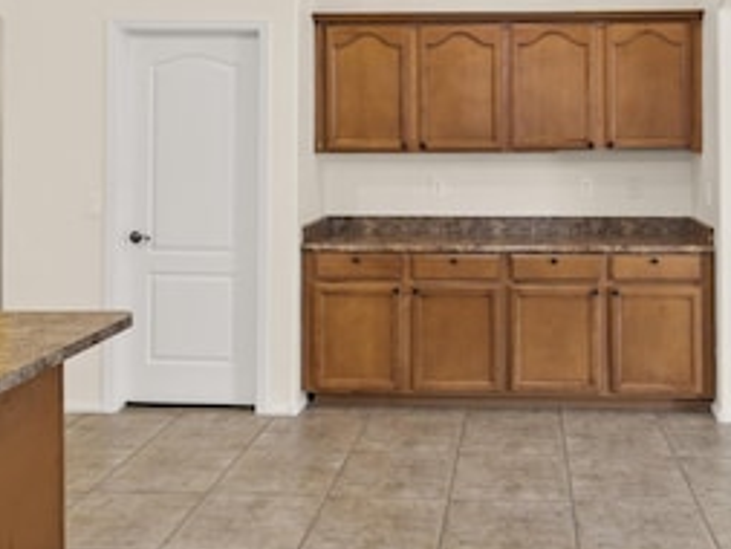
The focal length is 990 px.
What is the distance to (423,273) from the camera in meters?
5.61

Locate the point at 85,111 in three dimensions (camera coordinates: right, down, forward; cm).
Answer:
(-156, -93, 574)

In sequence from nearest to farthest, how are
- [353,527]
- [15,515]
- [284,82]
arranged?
[15,515] < [353,527] < [284,82]

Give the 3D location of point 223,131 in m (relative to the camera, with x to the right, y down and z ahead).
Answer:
(-0.80, -0.83, 5.77)

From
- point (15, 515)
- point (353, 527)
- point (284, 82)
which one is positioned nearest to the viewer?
point (15, 515)

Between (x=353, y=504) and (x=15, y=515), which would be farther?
(x=353, y=504)

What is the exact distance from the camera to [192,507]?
4399mm

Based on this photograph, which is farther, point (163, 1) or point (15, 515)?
point (163, 1)

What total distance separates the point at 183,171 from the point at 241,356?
3.65 ft

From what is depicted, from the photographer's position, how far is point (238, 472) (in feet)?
15.8

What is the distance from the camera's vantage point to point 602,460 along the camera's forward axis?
4774 millimetres

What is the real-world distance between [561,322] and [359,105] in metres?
1.74

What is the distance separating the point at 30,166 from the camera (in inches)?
229

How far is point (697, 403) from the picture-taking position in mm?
5549

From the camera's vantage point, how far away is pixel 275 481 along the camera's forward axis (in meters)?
4.68

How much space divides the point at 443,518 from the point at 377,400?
68.3 inches

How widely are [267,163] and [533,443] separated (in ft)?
6.89

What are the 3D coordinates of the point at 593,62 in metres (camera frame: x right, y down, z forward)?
(1.33, -1.24, 5.58)

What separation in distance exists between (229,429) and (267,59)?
202cm

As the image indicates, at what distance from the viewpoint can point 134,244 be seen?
588 cm

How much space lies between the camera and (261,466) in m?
4.89

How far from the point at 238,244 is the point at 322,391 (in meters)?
0.97

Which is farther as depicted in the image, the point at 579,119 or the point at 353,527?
the point at 579,119
